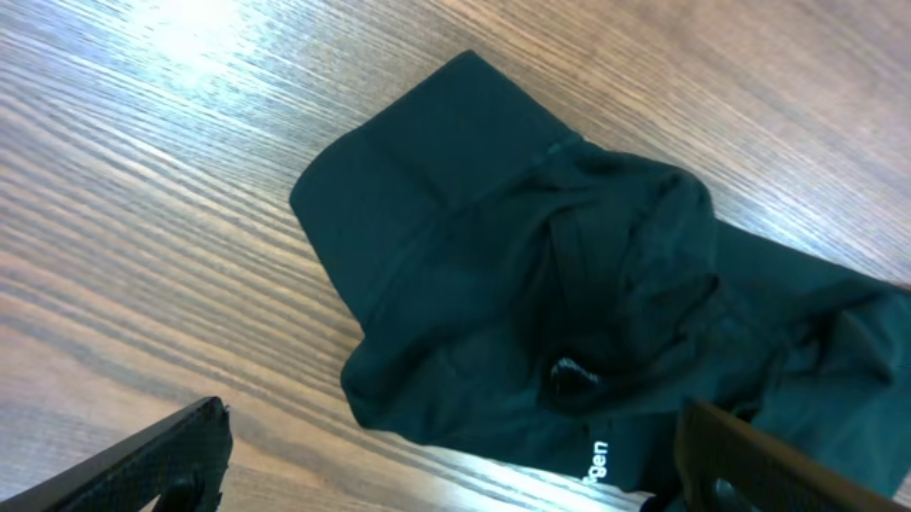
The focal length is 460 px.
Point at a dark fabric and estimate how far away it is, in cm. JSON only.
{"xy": [564, 305], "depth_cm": 22.8}
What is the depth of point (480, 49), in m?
0.234
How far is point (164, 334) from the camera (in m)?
0.239
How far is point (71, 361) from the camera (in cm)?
23.4
